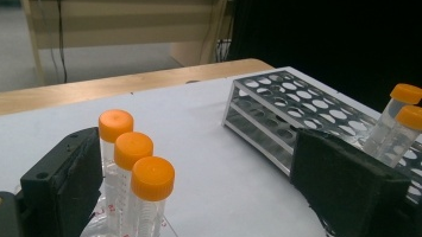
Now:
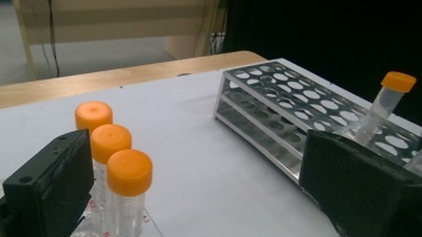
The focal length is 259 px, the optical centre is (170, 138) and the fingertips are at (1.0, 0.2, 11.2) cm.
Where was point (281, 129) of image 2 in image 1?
[289, 138]
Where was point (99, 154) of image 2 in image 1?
[122, 160]
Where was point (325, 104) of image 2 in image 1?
[333, 114]
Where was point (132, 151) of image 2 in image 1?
[155, 158]
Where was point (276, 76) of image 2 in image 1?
[285, 85]
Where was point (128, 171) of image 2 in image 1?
[153, 177]
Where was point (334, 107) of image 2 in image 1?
[343, 116]
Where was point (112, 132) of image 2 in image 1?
[135, 139]
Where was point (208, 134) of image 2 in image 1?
[218, 141]
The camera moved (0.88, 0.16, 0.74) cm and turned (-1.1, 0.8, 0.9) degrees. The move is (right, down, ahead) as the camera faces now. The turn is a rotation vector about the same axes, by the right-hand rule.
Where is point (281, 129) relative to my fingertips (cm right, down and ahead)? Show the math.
Same point in image 1: (289, 138)
Lens distortion: small
With the camera's turn undone = (289, 138) rotated by (1.1, -0.8, -0.9) degrees = (285, 131)
Parallax in x = 285 − 281 = 4 px, too small to triangulate
Depth by eye ≈ 28.7 cm
Right of the camera = (x − centre x) × depth / focal length = (281 − 170) × 28.7 / 259 = 12.3 cm
Down from the camera = (y − centre y) × depth / focal length = (129 − 138) × 28.7 / 259 = -1.0 cm
Offset = (right, down, depth) − fingertips = (12.3, -1.0, 28.7) − (1.0, 0.2, 11.2) = (11.3, -1.2, 17.5) cm
Between the fingers? no
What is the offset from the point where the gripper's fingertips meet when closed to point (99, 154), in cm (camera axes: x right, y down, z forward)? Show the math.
Same point in image 1: (122, 160)
Lens distortion: small
With the camera's turn undone = (122, 160) rotated by (1.1, -0.8, -0.9) degrees = (119, 156)
Parallax in x = 119 − 99 = 20 px
Pixels from centre = 119 − 170 = -51 px
Depth = (focal length × move right − pixels from centre × move ahead) / parallax = (259 × 0.88 − (-51) × 0.74) / 20 = (227.92 − (-37.74)) / 20 = 265.66 / 20 = 13.3 cm
Right of the camera = (x − centre x) × depth / focal length = (99 − 170) × 13.3 / 259 = -3.6 cm
Down from the camera = (y − centre y) × depth / focal length = (154 − 138) × 13.3 / 259 = 0.8 cm
Offset = (right, down, depth) − fingertips = (-3.6, 0.8, 13.3) − (1.0, 0.2, 11.2) = (-4.6, 0.6, 2.1) cm
Between the fingers? no
